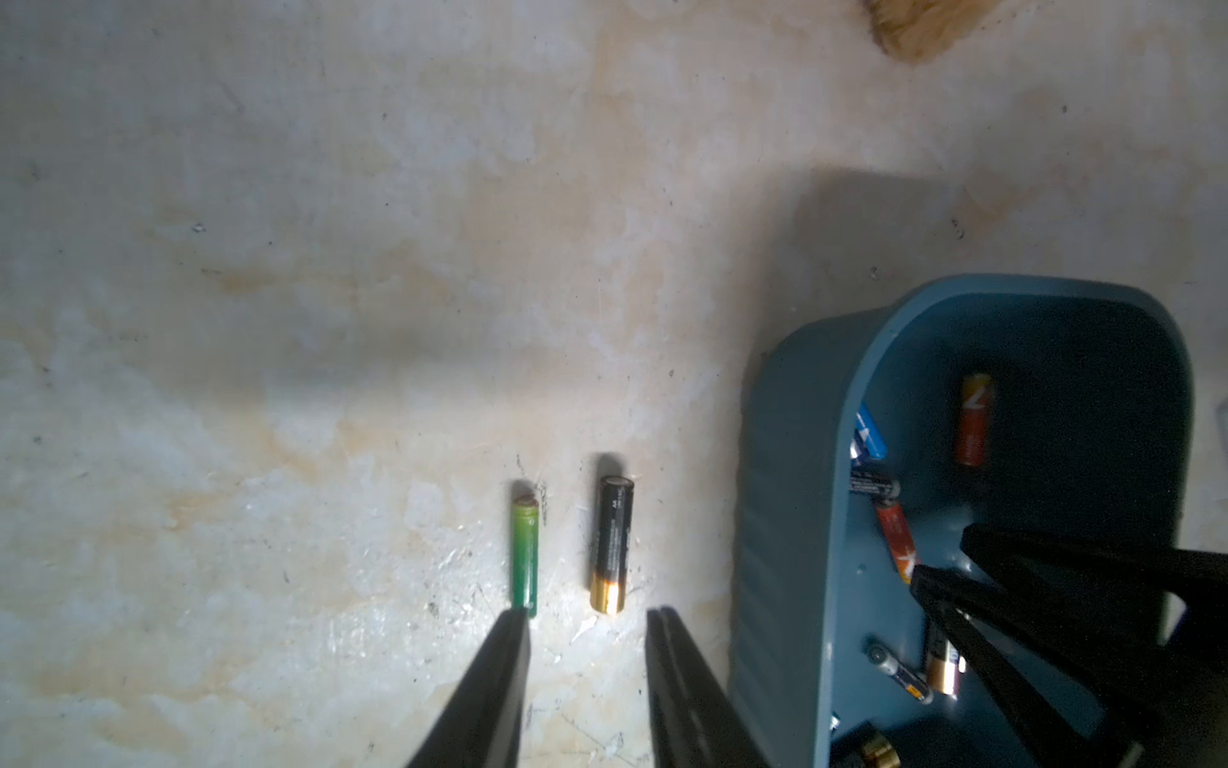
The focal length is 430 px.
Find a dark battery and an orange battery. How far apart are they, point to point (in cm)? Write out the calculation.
Dark battery: pixel (607, 590), depth ≈ 16.7 cm
Orange battery: pixel (978, 385), depth ≈ 20.9 cm
Offset across the image ≈ 19.6 cm
Depth offset = 20.9 − 16.7 = 4.2 cm
Distance = √(offset across the image² + depth offset²) = √(19.6² + 4.2²) = 20.0 cm
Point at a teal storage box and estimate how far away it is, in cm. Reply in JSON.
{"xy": [1081, 353], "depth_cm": 18.5}
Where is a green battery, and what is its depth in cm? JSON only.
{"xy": [526, 505], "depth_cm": 16.1}
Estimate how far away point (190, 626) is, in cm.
14.5
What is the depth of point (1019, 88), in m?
0.213
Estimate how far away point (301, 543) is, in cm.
15.1
